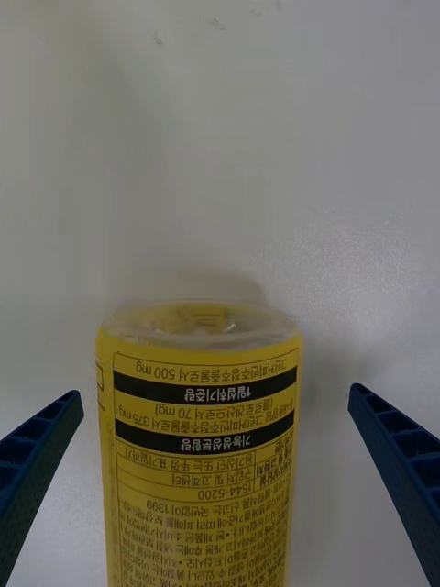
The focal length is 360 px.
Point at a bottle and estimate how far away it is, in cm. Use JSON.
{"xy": [200, 459], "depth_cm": 8.9}
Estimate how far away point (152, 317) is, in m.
0.137
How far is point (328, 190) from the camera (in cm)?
13.5
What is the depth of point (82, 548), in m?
0.163
